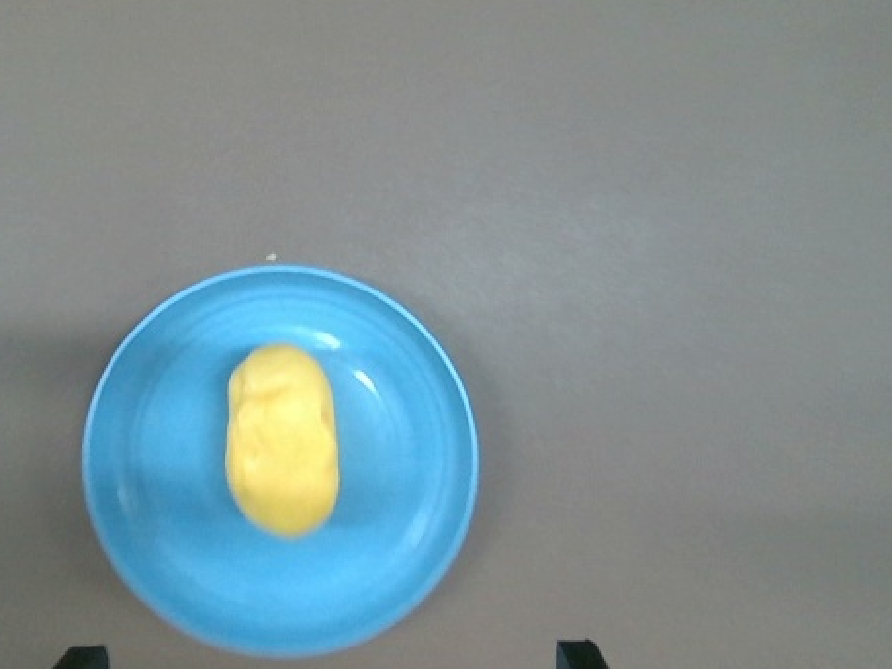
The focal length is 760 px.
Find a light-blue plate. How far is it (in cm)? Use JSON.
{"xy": [243, 589], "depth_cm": 39.8}
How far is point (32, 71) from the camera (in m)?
0.384
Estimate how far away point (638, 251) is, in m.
0.400
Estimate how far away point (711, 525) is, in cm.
41.4
